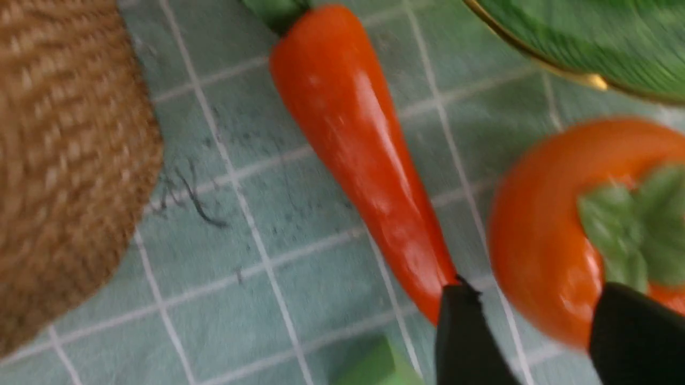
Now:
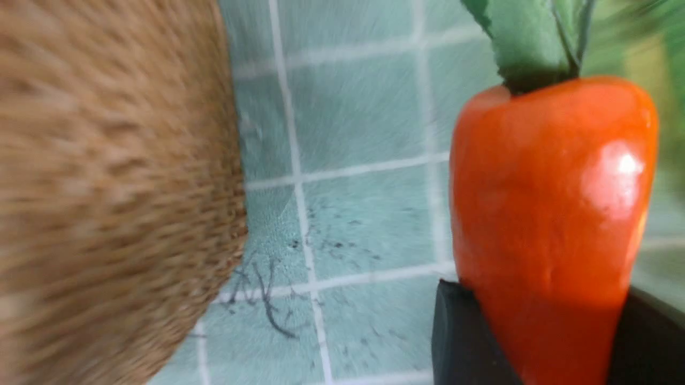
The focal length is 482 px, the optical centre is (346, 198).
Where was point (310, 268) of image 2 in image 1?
[227, 160]
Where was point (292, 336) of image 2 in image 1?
[224, 225]
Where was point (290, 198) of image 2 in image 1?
[193, 102]
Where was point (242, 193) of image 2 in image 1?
[150, 105]
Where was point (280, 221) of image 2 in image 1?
[190, 125]
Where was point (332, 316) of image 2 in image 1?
[255, 200]
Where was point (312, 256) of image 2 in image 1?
[226, 150]
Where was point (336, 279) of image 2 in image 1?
[252, 167]
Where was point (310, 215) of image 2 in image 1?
[215, 114]
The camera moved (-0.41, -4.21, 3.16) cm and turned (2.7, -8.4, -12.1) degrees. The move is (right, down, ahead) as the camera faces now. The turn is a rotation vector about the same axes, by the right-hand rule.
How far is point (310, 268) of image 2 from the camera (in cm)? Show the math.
Same point in image 1: (227, 160)
Lens distortion: small
Corrected for the turn = (227, 160) rotated by (-2.7, 8.4, 12.1) degrees = (308, 167)
Shift in y = 167 - 268 = -101 px
Pixels from centre = 167 - 198 = -31 px
Depth = (focal length * move down - pixels from centre * move ahead) / shift = (482 * (-4.21) - (-31) * 3.16) / (-101) = (-2029.22 - (-97.96)) / (-101) = -1931.26 / (-101) = 19.1 cm
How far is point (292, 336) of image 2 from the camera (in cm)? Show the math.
Same point in image 1: (224, 225)
Lens distortion: small
Corrected for the turn = (224, 225) rotated by (-2.7, 8.4, 12.1) degrees = (291, 228)
Shift in y = 228 - 336 = -108 px
Pixels from centre = 228 - 198 = 30 px
Depth = (focal length * move down - pixels from centre * move ahead) / shift = (482 * (-4.21) - 30 * 3.16) / (-108) = (-2029.22 - 94.8) / (-108) = -2124.02 / (-108) = 19.7 cm
